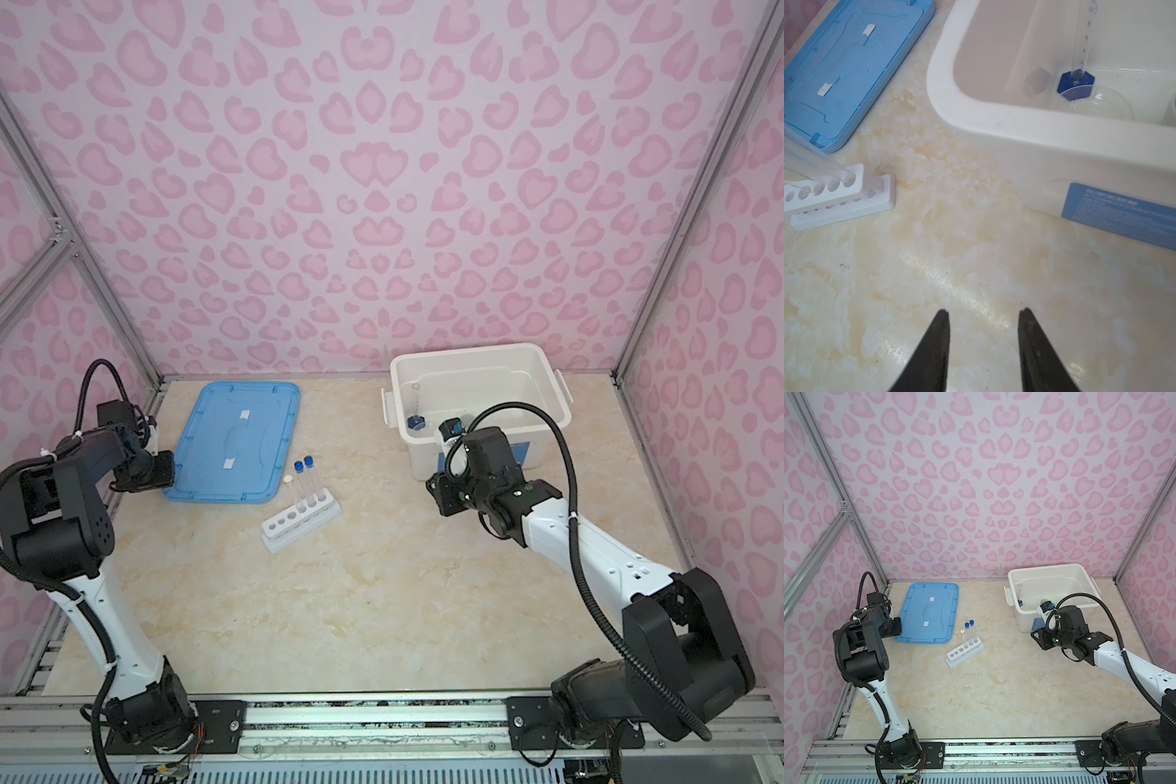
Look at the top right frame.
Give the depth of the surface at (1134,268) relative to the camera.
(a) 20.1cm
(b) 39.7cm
a
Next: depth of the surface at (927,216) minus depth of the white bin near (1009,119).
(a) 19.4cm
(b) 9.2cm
a
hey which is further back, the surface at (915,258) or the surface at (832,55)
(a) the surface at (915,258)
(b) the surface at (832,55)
b
